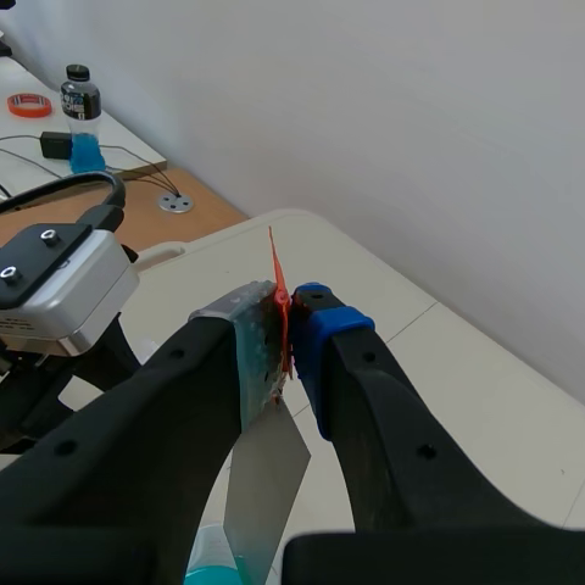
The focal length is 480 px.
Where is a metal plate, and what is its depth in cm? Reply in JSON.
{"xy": [173, 204], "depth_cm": 102.7}
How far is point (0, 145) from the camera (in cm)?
101.4
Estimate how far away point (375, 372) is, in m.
0.09
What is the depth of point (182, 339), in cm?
9.5
